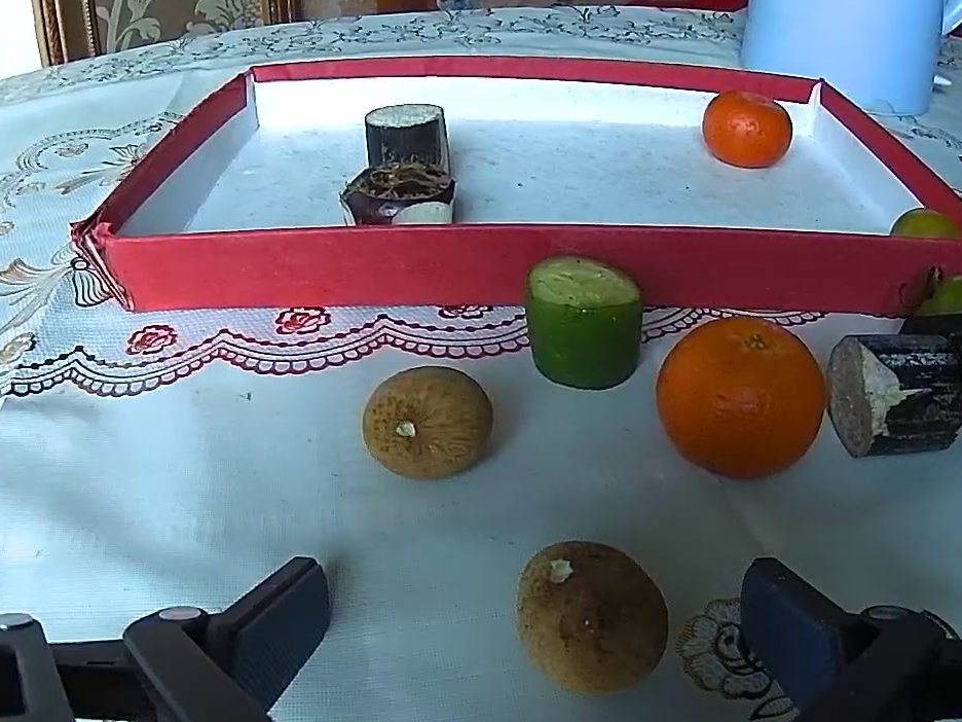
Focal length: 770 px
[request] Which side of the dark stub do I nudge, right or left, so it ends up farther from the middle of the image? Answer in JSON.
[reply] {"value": "left"}
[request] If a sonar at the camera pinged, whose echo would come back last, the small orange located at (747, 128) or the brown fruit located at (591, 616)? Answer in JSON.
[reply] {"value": "the small orange"}
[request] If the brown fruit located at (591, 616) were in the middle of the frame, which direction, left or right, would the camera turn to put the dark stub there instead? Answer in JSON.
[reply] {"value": "right"}
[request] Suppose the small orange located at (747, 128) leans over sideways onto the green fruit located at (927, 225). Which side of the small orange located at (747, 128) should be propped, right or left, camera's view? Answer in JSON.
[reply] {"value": "right"}
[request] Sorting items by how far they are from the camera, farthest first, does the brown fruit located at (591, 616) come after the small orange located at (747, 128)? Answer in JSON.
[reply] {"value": "yes"}
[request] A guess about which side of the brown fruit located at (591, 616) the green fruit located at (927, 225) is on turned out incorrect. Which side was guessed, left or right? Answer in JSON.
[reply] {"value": "left"}
